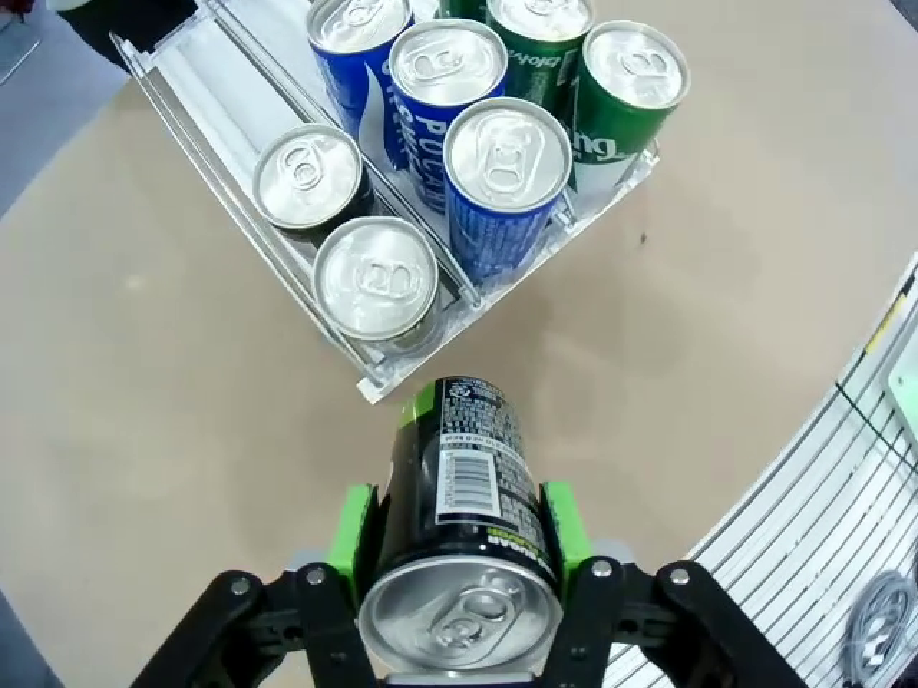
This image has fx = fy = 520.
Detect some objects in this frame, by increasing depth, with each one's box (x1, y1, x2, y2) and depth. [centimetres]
blue soda can: [445, 97, 572, 284], 19.6 cm
blue soda can: [390, 19, 508, 212], 20.0 cm
green soda can: [568, 20, 690, 212], 20.1 cm
green soda can: [486, 0, 594, 116], 20.3 cm
blue soda can: [306, 0, 412, 169], 20.4 cm
white can rack: [115, 0, 658, 403], 34.5 cm
white slatted rack: [604, 258, 918, 688], 45.1 cm

